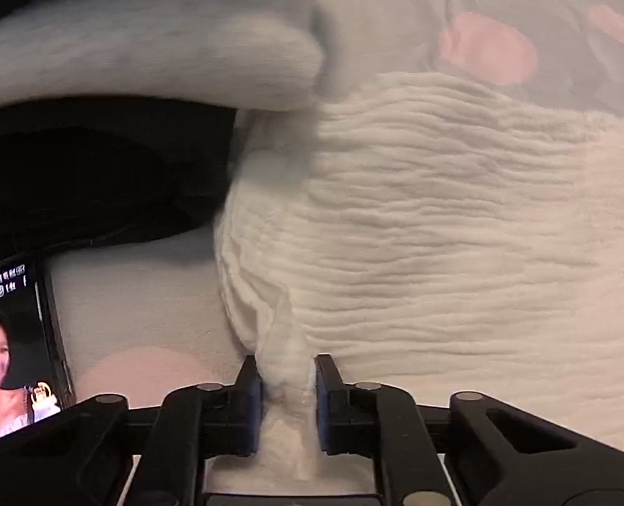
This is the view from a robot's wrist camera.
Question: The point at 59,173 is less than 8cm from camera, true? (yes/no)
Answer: No

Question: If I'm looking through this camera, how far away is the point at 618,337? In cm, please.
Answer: Around 15.8cm

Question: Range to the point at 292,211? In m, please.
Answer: Around 0.174m

